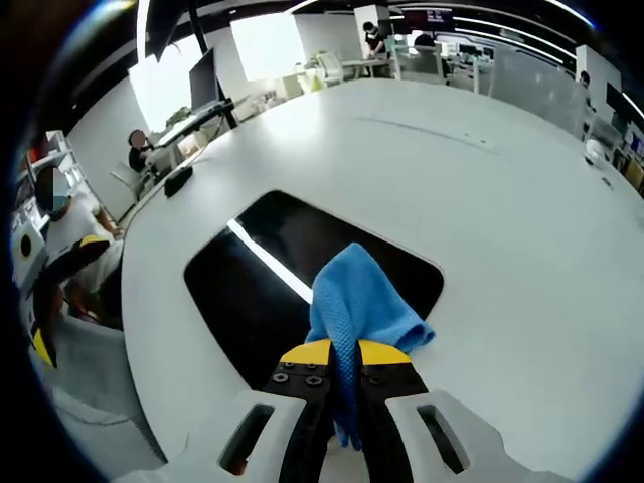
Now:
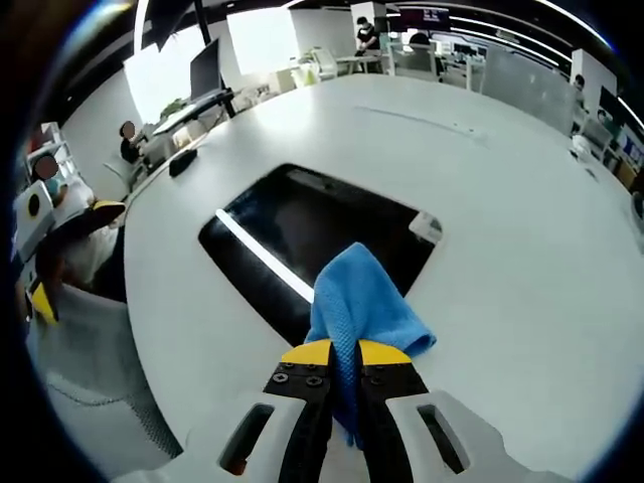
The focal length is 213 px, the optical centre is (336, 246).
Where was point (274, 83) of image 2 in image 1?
[280, 88]
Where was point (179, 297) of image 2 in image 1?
[172, 331]
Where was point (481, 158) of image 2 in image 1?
[493, 173]
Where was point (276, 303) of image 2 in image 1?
[261, 352]
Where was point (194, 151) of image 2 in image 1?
[190, 168]
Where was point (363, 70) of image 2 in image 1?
[369, 75]
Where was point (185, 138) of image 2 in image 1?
[193, 145]
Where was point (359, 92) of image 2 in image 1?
[363, 98]
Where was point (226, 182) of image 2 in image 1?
[220, 205]
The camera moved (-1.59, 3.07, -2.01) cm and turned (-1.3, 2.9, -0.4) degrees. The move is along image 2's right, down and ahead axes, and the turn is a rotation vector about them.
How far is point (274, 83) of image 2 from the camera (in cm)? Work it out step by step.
Same point in image 1: (280, 88)
Lens distortion: too large to triangulate
Estimated depth: about 341.9 cm
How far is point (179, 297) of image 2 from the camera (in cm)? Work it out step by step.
Same point in image 1: (172, 331)
Lens distortion: too large to triangulate
Estimated depth: about 17.1 cm
